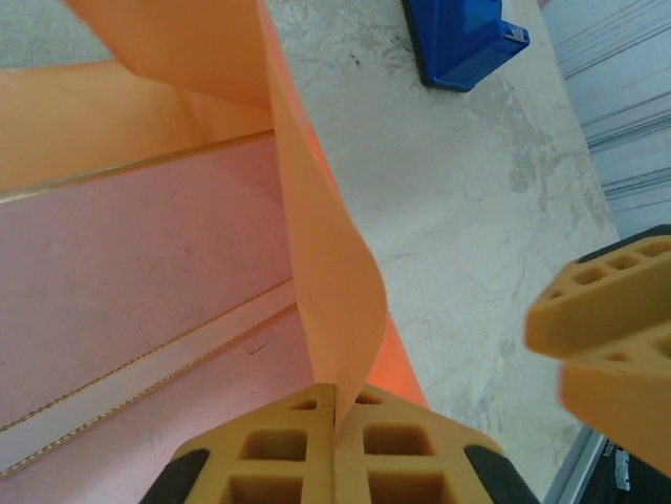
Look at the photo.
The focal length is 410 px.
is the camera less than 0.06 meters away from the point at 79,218 No
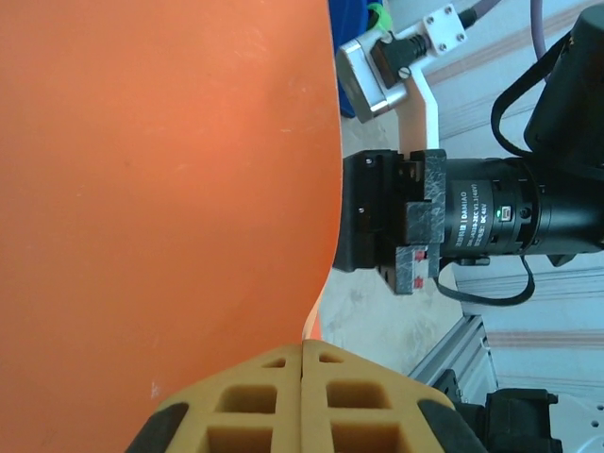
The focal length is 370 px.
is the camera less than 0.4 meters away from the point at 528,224 Yes
